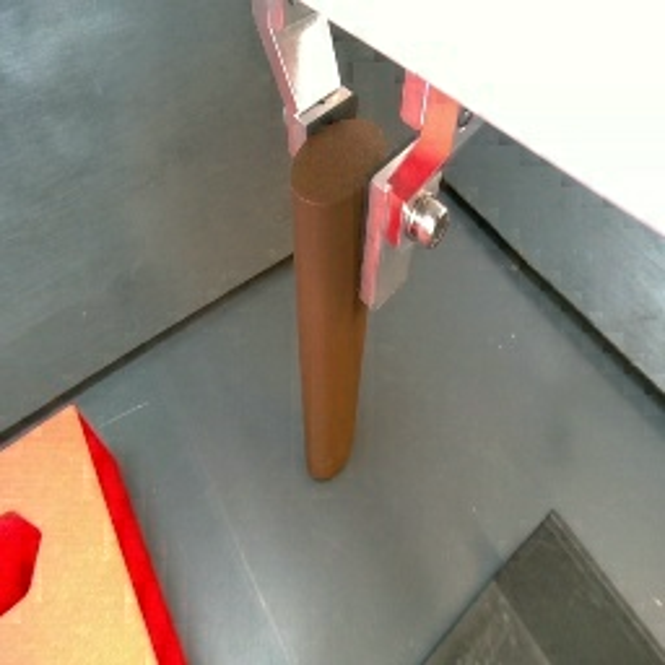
Q: What's the camera's distance to the spot at (497, 357)?
A: roughly 27.7 cm
Q: Estimate the camera's range to the spot at (585, 466).
A: roughly 24.2 cm
Q: Quick one: the spot at (364, 138) or the spot at (372, 55), which is farther out from the camera?
A: the spot at (372, 55)
Q: distance camera the spot at (271, 588)
A: roughly 21.2 cm
Q: What's the range from the camera to the spot at (364, 364)?
A: roughly 27.4 cm
Q: i need the depth for the spot at (61, 346)
A: roughly 25.2 cm
